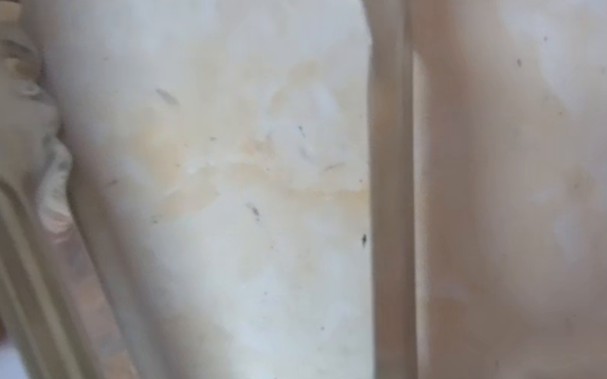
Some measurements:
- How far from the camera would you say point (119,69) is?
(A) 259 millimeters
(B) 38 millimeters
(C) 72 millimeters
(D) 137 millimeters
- D
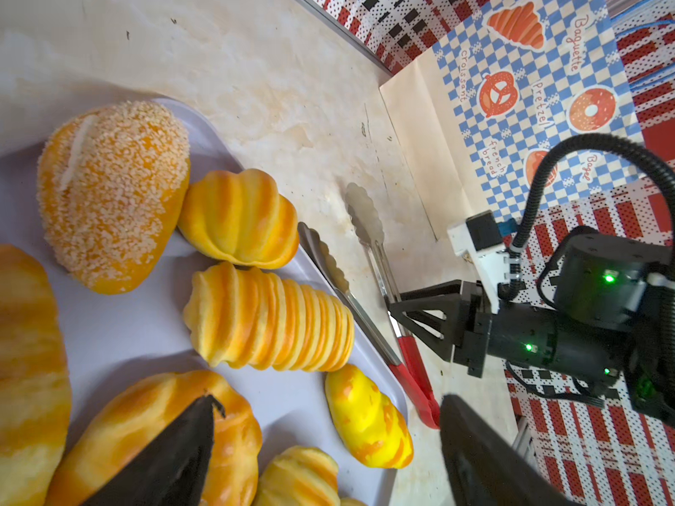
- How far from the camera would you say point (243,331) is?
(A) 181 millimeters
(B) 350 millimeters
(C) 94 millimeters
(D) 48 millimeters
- A
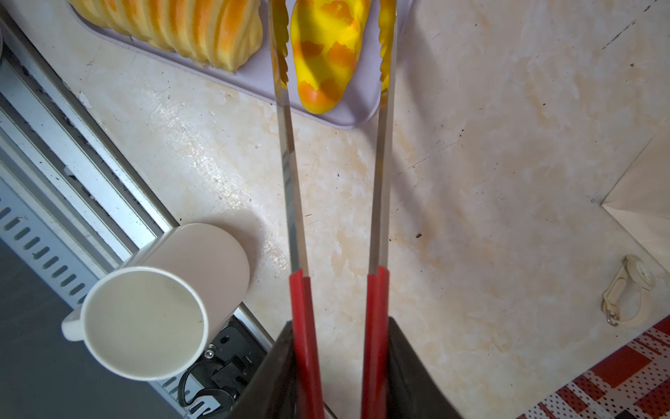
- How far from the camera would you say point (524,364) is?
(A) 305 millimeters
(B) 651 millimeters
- A
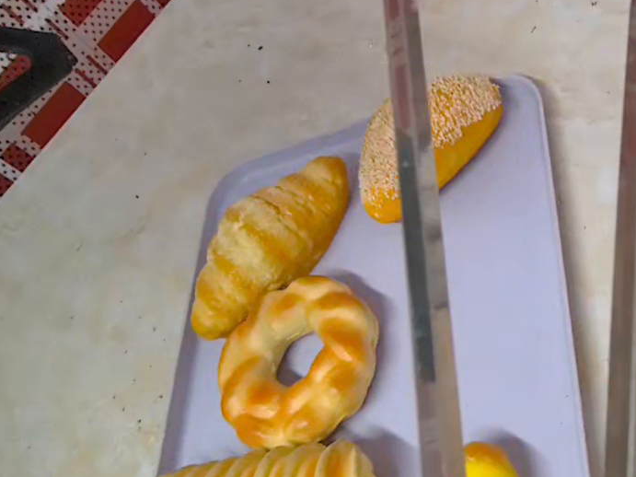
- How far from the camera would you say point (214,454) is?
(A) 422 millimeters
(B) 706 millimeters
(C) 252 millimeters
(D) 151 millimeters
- A
